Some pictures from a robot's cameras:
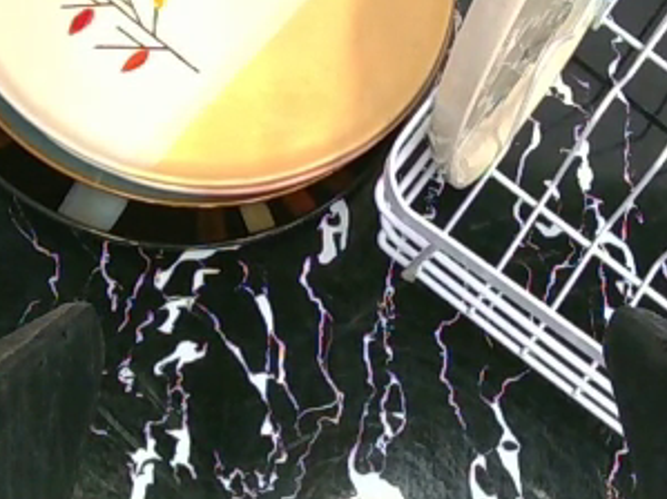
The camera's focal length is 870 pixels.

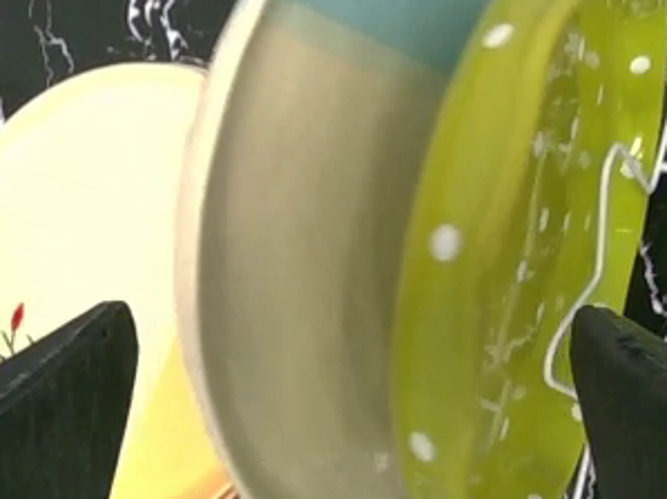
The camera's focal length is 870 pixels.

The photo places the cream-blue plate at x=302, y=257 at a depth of 22.4 cm.
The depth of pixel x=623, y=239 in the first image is 42.8 cm.
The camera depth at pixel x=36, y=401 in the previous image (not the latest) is 12.0 cm.
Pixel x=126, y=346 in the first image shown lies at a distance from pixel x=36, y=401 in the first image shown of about 26.1 cm.
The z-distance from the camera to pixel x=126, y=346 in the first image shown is 37.6 cm.
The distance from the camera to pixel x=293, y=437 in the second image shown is 23.1 cm.
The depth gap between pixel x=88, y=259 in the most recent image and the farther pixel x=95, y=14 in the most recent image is 10.3 cm.
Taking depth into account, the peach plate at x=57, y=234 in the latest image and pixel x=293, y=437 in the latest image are 20.3 cm apart.
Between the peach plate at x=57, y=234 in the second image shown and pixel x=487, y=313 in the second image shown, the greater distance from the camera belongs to the peach plate at x=57, y=234 in the second image shown.
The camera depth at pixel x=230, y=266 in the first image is 39.2 cm.
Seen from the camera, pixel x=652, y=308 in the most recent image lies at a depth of 34.2 cm.
